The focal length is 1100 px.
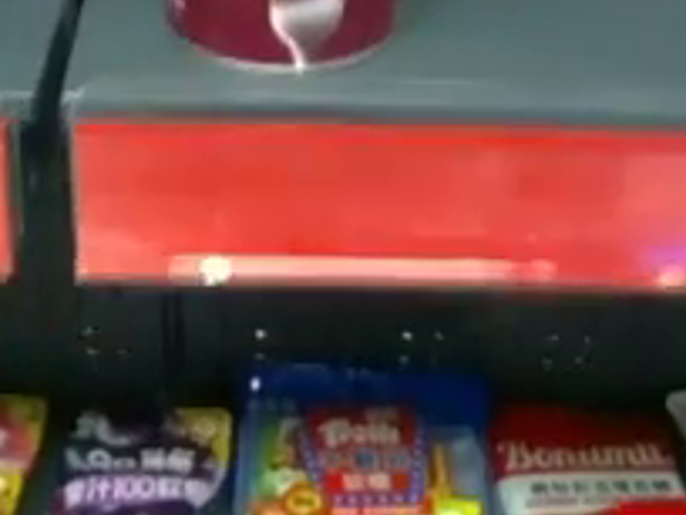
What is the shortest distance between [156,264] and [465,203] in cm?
8.2

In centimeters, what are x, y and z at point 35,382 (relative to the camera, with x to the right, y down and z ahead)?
(-21.2, 8.6, 74.0)

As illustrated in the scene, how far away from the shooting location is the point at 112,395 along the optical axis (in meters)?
0.727

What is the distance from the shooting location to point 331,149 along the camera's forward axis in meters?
0.287

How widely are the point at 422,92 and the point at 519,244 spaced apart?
0.047 meters

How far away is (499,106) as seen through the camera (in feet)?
0.959

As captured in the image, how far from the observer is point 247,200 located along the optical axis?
0.288 m

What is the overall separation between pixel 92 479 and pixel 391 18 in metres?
0.441

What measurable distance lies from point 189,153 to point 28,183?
4.5cm

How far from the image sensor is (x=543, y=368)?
0.760m

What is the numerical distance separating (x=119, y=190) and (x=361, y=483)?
0.408 m

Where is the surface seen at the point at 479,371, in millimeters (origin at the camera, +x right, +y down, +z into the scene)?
(92, 80, 757)

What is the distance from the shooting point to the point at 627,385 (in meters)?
0.774

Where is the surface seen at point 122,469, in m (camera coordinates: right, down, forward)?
(-0.138, 0.134, 0.673)

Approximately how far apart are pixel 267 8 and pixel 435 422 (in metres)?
0.451

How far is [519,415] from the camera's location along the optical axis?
0.757 m

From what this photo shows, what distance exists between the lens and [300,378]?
0.713 metres

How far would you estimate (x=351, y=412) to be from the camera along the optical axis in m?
0.697
